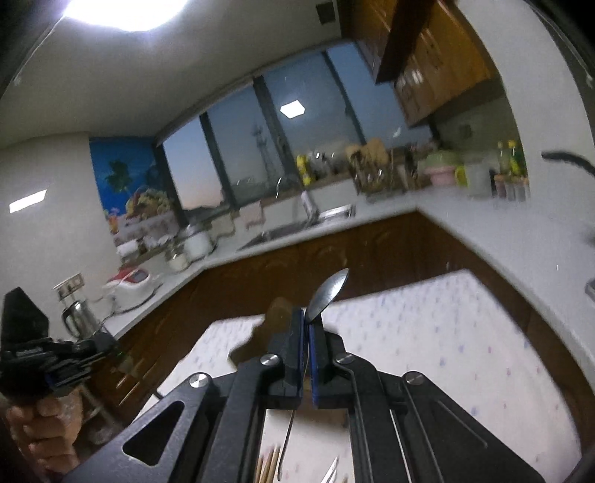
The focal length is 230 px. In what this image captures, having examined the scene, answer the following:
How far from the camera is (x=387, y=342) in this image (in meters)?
0.383

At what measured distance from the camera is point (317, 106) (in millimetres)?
1651

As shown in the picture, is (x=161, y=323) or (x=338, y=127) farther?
(x=338, y=127)

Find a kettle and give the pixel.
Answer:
(78,316)

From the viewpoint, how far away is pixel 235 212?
193.3 centimetres

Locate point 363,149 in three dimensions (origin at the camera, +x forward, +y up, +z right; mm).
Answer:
(1381, 709, 408)

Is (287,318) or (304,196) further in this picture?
(304,196)

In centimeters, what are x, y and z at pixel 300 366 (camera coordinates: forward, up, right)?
(7.8, -4.2, -0.1)

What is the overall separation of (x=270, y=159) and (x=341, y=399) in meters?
2.050

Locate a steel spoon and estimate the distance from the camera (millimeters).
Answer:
(329, 294), 114 millimeters

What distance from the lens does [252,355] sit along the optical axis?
0.302m

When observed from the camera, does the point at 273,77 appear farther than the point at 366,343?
Yes

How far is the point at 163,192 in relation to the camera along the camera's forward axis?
6.807ft

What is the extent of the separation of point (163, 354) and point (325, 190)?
1.553 m

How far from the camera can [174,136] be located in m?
1.968

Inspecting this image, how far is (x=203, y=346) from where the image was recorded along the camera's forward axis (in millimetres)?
577

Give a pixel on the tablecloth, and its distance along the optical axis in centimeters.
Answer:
(446, 334), 33.0 centimeters

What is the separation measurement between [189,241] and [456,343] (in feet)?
6.106

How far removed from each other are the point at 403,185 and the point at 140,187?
233.6 cm

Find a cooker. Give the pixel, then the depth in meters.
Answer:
(130, 282), 0.992 meters

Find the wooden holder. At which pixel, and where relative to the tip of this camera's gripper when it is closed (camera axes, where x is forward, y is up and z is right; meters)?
(275,316), offset (0.166, -0.045, -0.036)

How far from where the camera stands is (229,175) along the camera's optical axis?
2019 millimetres
